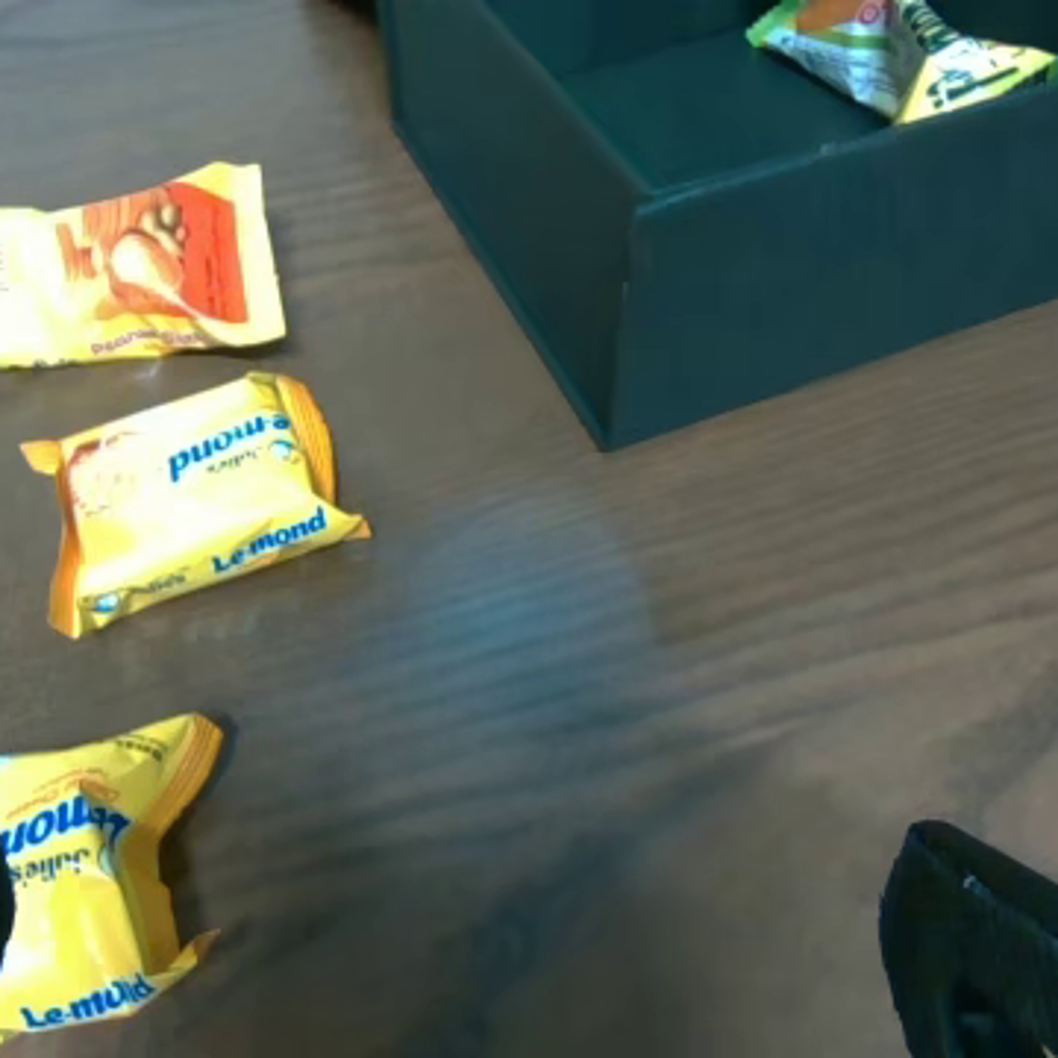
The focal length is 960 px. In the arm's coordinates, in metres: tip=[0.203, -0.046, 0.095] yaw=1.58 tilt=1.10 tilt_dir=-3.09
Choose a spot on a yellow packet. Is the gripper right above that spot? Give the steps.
Yellow packet: pixel (83, 803)
Where the gripper would land: (475, 1047)
Error right in the image ≈ -0.076 m
Error up in the image ≈ 0.039 m
Image right, in the arm's axes = (cos(yaw), sin(yaw)) = (cos(1.58), sin(1.58)) = (-0.009, 1.000)
Image up, in the arm's axes = (-sin(yaw), cos(yaw)) = (-1.000, -0.009)
Move = error right * image right + error up * image up = -0.076 * (-0.009, 1.000) + 0.039 * (-1.000, -0.009) = (-0.038, -0.076) m
Target = tip + move = (0.203, -0.046) + (-0.038, -0.076) = (0.165, -0.122) m
Distance to move = sqrt((-0.038)^2 + (-0.076)^2) = 0.085 m
Lined up (within 0.02 m)? 0.085 >= 0.02, so no
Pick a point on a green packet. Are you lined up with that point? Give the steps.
Green packet: pixel (874, 45)
Where the gripper would land: (475, 1047)
Error right in the image ≈ 0.145 m
Error up in the image ≈ 0.304 m
Image right, in the arm's axes = (cos(yaw), sin(yaw)) = (cos(1.58), sin(1.58)) = (-0.009, 1.000)
Image up, in the arm's axes = (-sin(yaw), cos(yaw)) = (-1.000, -0.009)
Move = error right * image right + error up * image up = 0.145 * (-0.009, 1.000) + 0.304 * (-1.000, -0.009) = (-0.305, 0.142) m
Target = tip + move = (0.203, -0.046) + (-0.305, 0.142) = (-0.102, 0.096) m
Distance to move = sqrt((-0.305)^2 + 0.142^2) = 0.336 m
Lined up (within 0.02 m)? 0.336 >= 0.02, so no
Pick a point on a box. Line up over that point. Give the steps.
Box: pixel (736, 236)
Where the gripper would land: (475, 1047)
Error right in the image ≈ 0.063 m
Error up in the image ≈ 0.149 m
Image right, in the arm's axes = (cos(yaw), sin(yaw)) = (cos(1.58), sin(1.58)) = (-0.009, 1.000)
Image up, in the arm's axes = (-sin(yaw), cos(yaw)) = (-1.000, -0.009)
Move = error right * image right + error up * image up = 0.063 * (-0.009, 1.000) + 0.149 * (-1.000, -0.009) = (-0.150, 0.062) m
Target = tip + move = (0.203, -0.046) + (-0.150, 0.062) = (0.053, 0.016) m
Distance to move = sqrt((-0.150)^2 + 0.062^2) = 0.162 m
Lined up to begin with (within 0.02 m)? 0.162 >= 0.02, so no
